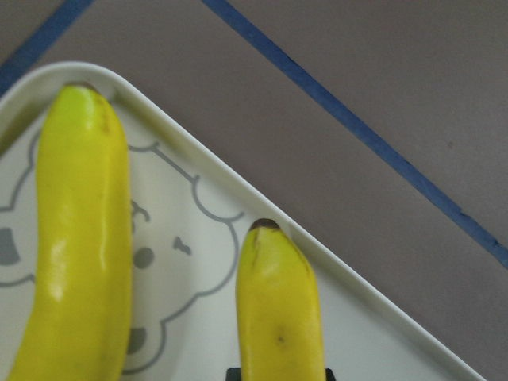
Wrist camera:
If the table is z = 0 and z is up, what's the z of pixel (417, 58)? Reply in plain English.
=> Pixel (417, 58) is 0.0 cm above the table.
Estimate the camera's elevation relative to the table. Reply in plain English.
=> The camera is 18.6 cm above the table.
